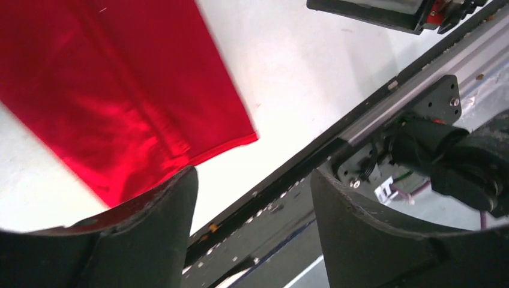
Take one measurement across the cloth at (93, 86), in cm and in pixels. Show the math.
Physical size ≈ 15.2 cm
Opposite edges: (21, 121), (208, 33)
Size in the image = √((208 - 21)² + (121 - 33)²) = 207 px
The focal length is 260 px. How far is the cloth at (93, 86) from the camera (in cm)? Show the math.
Depth = focal length × physical size / size in the image = 260 × 15.2 / 207 = 19.1 cm
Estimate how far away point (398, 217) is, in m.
0.080
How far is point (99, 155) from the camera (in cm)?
20.3
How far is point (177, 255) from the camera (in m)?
0.115
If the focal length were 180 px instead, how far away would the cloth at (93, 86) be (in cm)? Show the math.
Depth = focal length × physical size / size in the image = 180 × 15.2 / 207 = 13.2 cm
